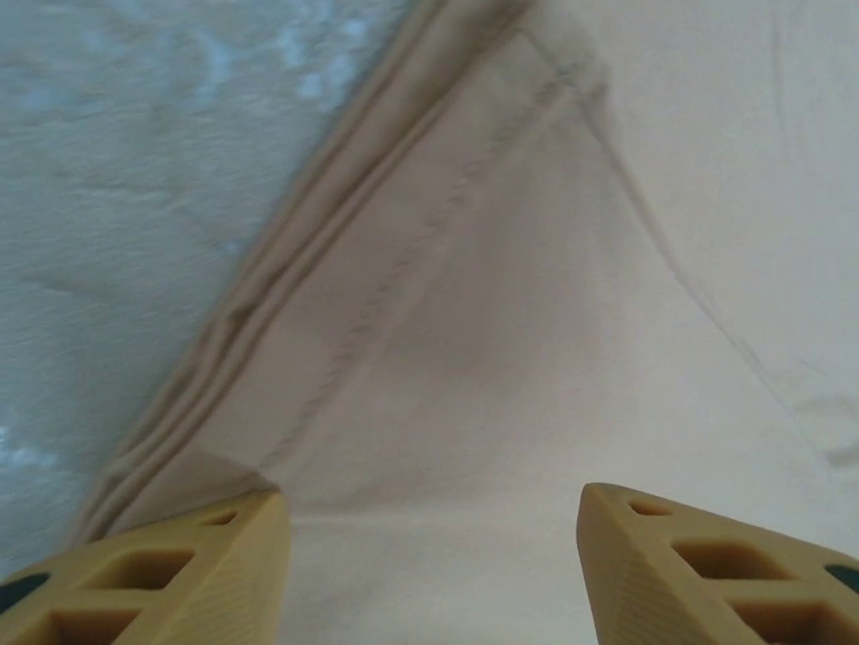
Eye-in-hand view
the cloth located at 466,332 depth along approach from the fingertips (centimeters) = 3.1
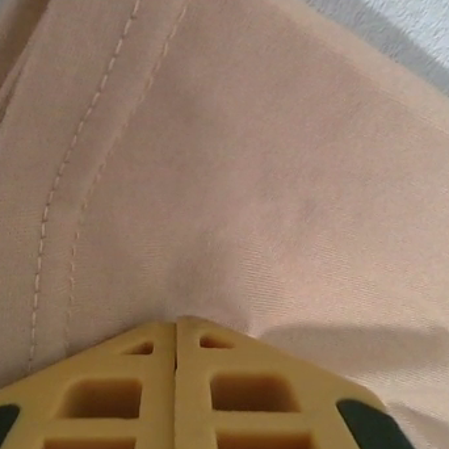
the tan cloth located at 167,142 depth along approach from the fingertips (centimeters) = 1.3
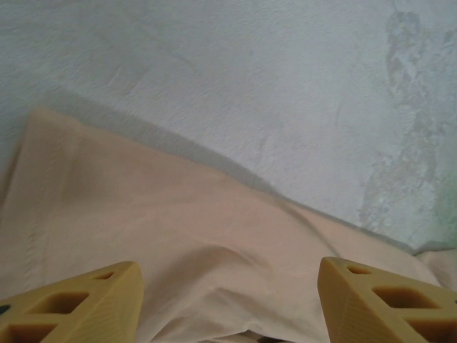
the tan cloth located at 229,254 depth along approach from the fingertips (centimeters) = 6.1
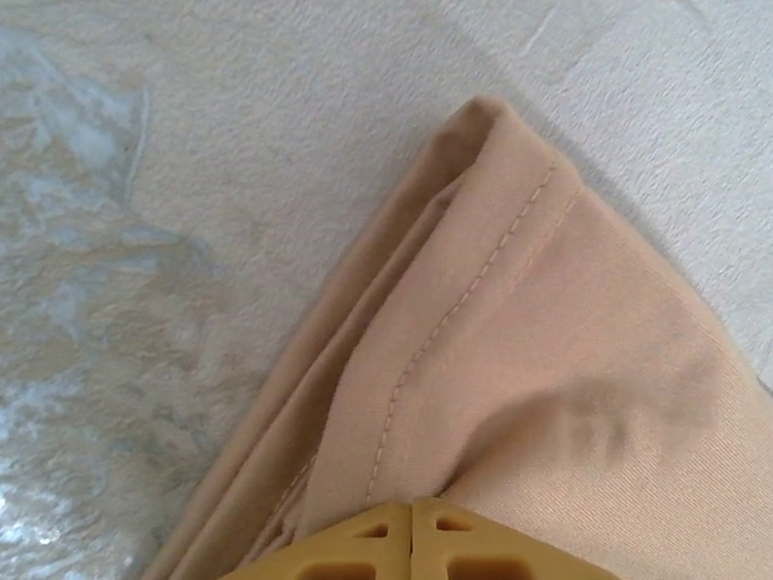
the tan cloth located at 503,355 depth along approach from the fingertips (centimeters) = 2.1
